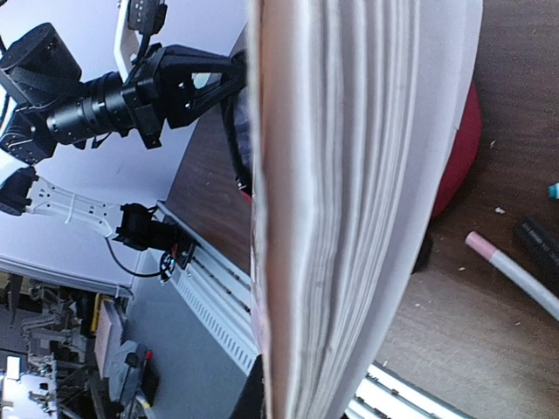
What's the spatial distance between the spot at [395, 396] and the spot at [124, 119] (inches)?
14.5
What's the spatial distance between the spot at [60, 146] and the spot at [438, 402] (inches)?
34.6
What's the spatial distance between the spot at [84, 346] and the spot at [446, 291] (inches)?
56.5
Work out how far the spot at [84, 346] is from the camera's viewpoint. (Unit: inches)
40.7
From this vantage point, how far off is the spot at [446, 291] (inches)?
9.4
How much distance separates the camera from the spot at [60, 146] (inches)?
23.5
